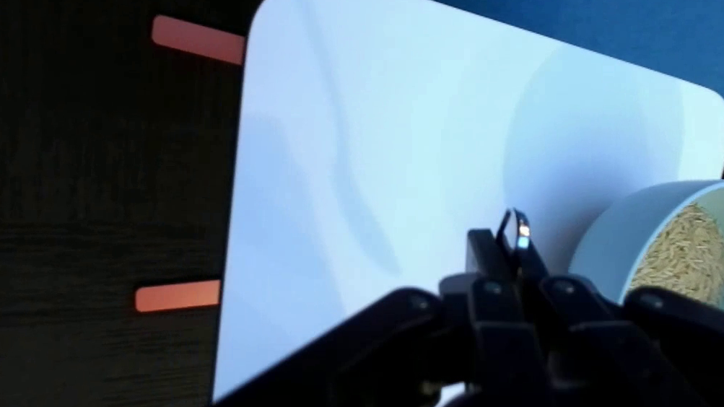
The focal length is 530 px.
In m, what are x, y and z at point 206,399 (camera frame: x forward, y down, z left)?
(0.921, 0.334, 0.264)

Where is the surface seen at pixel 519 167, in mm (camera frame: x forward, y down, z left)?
(315, -22, -95)

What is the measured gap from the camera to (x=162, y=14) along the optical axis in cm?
78.2

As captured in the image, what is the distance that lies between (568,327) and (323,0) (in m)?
0.20

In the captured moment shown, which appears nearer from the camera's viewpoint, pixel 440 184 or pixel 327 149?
pixel 327 149

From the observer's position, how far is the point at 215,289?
880 millimetres

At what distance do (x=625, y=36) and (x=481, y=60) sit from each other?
352mm

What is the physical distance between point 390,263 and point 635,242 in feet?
0.42

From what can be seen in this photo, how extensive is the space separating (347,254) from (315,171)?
4.9cm

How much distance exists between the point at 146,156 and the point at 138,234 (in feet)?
0.39

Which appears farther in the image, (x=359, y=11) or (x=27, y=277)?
(x=27, y=277)

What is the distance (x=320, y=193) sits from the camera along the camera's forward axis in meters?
0.27

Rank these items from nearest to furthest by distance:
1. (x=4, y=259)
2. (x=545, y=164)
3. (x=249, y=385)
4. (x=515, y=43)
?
(x=249, y=385) < (x=515, y=43) < (x=545, y=164) < (x=4, y=259)

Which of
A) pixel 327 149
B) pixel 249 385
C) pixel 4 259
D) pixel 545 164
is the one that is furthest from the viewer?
pixel 4 259

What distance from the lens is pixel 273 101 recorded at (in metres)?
0.25

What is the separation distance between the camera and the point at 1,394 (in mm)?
809

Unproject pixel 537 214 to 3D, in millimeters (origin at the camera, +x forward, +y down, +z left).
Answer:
(328, 7, -111)

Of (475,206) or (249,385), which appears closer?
(249,385)

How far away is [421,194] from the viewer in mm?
292

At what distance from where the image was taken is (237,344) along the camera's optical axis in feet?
0.89

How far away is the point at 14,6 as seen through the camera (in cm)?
72.5

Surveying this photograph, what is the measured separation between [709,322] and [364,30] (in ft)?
0.66

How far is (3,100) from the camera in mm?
738
